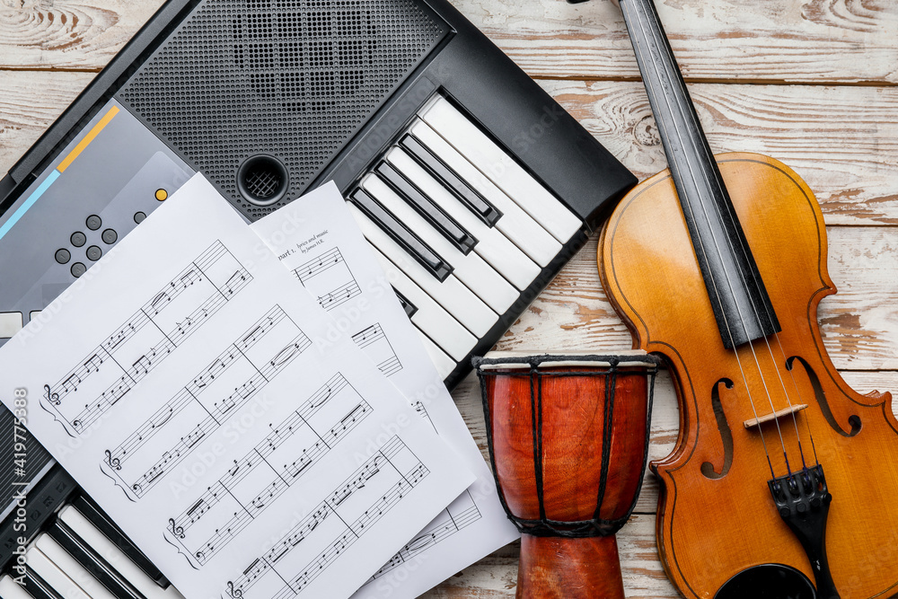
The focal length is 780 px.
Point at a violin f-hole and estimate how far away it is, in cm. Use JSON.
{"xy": [723, 433], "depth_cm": 53.5}
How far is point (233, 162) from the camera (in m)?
0.549
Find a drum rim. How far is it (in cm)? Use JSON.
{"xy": [563, 360], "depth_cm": 48.2}
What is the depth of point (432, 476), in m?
0.551
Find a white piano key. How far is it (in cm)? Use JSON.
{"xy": [501, 169], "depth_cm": 55.0}
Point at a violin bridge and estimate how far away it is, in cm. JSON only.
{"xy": [774, 416], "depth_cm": 51.9}
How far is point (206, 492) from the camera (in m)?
0.540
